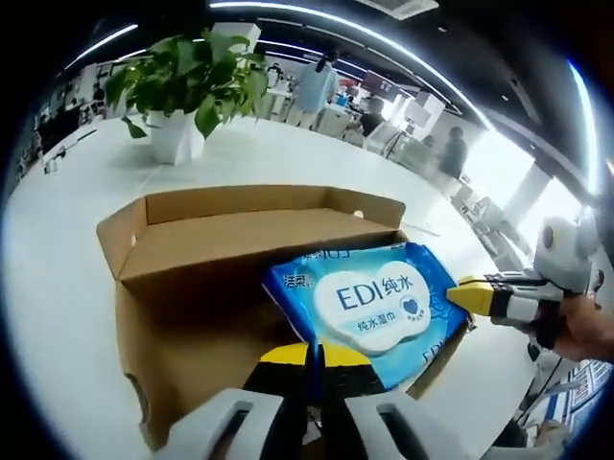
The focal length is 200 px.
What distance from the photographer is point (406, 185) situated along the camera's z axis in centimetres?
73.8

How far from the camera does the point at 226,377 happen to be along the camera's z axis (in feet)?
0.47

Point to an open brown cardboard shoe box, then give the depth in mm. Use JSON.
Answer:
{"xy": [182, 316], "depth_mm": 158}

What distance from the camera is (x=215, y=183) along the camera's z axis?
330mm

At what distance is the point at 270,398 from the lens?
56mm

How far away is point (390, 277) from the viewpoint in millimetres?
168

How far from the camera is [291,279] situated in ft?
0.45

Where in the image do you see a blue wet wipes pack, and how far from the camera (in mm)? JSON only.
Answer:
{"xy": [369, 302], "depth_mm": 141}

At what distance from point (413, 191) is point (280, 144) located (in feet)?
1.72

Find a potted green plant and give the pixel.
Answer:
[187, 91]

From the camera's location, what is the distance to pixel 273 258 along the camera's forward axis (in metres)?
0.16

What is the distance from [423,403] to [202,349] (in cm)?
26.9

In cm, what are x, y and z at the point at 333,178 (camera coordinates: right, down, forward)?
(4.4, -18.4, 50.4)

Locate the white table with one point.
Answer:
(58, 287)

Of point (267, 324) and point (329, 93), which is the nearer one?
point (267, 324)

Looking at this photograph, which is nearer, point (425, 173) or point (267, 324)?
point (267, 324)

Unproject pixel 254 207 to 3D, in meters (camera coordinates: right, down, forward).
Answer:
(-0.091, -0.062, 0.283)

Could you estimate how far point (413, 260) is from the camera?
19.0cm

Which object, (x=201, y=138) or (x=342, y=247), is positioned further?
(x=201, y=138)

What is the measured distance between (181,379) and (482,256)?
0.91 m

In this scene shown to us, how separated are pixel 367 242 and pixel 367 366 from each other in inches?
5.92
